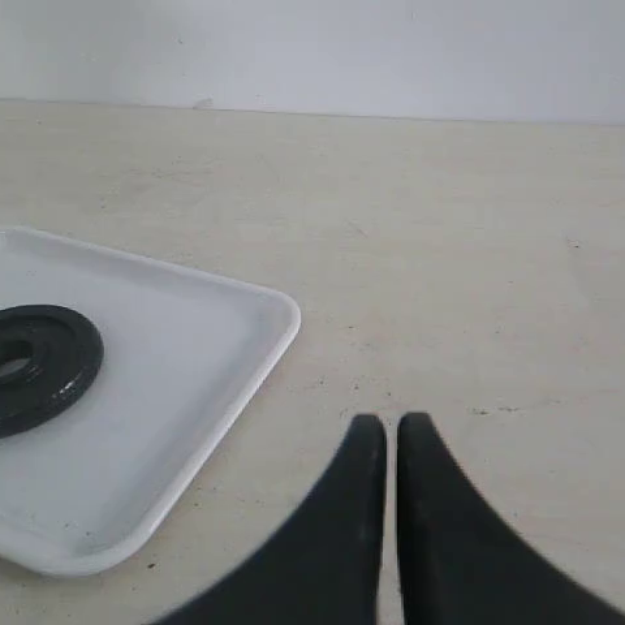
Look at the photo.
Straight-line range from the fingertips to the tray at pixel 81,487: 9.5 in.
